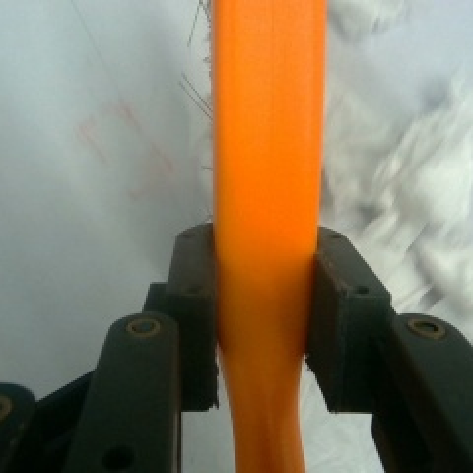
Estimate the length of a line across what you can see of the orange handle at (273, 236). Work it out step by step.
Real size ≈ 2.1 cm
Edge pixels: (215, 236), (316, 236)
Apparent size = 316 − 215 = 101 px
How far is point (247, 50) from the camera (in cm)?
7.9
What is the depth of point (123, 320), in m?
0.074
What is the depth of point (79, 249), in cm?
19.3
